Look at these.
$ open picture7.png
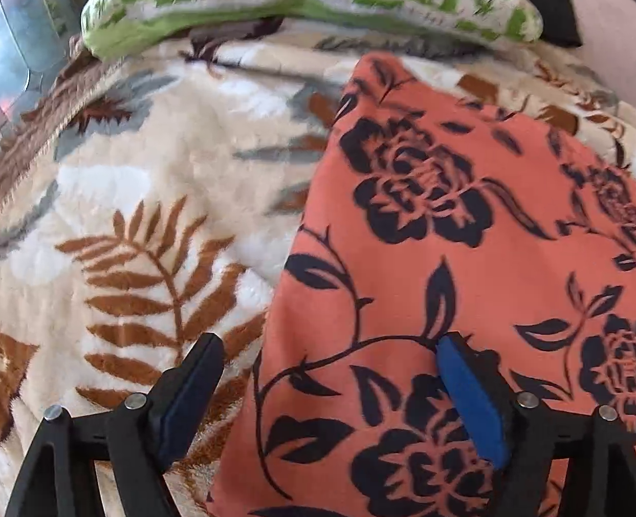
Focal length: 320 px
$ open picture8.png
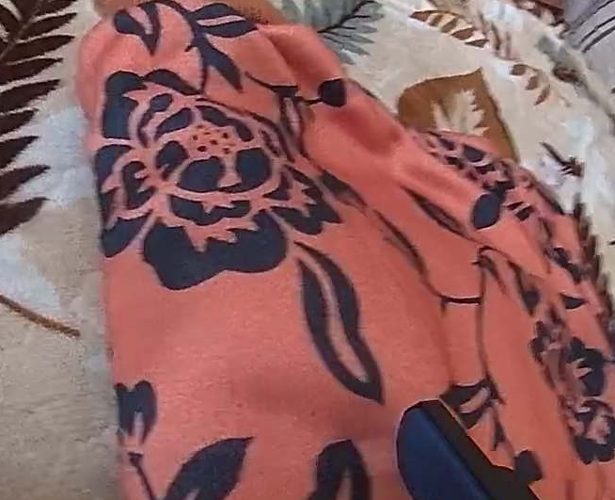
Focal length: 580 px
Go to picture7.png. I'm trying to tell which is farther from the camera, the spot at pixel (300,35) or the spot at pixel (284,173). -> The spot at pixel (300,35).
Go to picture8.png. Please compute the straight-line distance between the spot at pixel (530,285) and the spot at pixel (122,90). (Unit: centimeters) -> 16.4 centimeters.
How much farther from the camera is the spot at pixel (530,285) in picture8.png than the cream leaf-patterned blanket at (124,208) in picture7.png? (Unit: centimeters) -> 4.4 centimeters.
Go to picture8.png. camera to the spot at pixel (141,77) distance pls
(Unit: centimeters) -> 15.7 centimeters.
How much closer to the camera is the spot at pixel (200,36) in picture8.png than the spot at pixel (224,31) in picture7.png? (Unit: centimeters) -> 9.0 centimeters.
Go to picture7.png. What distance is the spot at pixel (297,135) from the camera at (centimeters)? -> 19.4 centimeters.
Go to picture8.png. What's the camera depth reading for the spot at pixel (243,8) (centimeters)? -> 18.6 centimeters.
